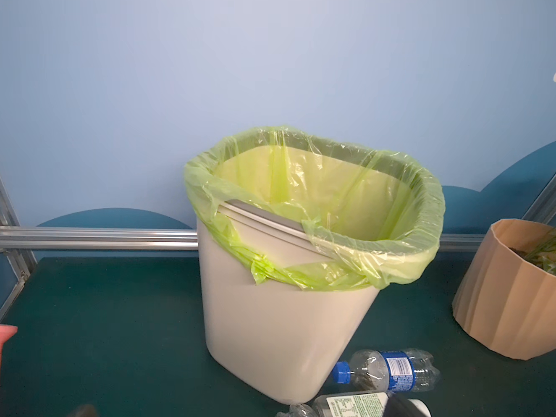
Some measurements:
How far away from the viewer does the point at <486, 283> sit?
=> 0.558 m.
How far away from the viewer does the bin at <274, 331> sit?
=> 0.318 m.
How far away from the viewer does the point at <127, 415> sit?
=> 0.329 m.
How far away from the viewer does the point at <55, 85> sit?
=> 0.414 m.
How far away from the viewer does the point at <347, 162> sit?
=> 0.430 m.
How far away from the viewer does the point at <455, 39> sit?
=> 0.539 m.
